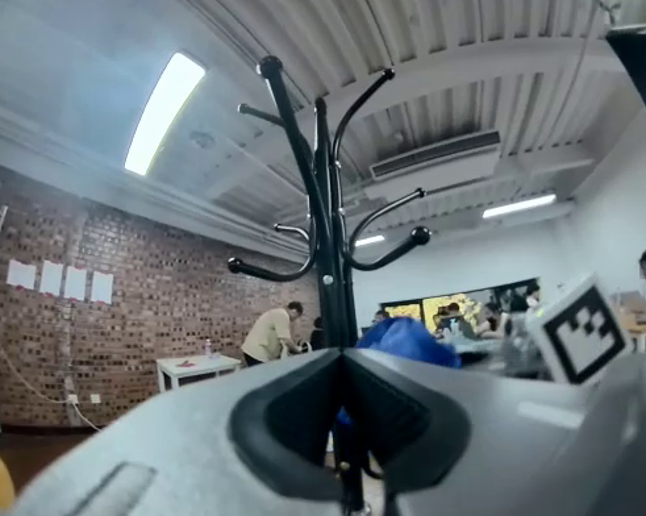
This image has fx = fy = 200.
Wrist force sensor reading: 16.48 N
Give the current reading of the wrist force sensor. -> The wrist force sensor reads 16.48 N.
What's the camera depth reading for the spot at (328,262)? -> 0.22 metres
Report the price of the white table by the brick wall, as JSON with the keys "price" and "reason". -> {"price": null, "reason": "The photo doesn't show what the table cost, so I can't tell."}
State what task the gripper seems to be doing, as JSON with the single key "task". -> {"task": "reaching toward or handling something at a coat rack"}
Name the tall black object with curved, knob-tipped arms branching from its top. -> A coat rack
